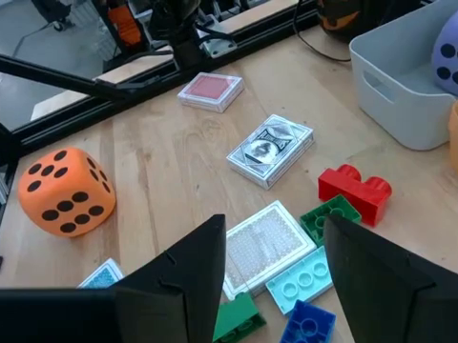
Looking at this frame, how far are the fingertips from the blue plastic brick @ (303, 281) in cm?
about 17.7 centimetres

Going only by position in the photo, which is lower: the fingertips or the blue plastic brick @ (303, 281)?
the blue plastic brick @ (303, 281)

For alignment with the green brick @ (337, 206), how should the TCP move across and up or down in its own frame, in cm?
right 7.9 centimetres, down 8.0 centimetres

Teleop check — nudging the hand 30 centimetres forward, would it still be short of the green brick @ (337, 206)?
nope

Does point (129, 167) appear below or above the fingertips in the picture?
above

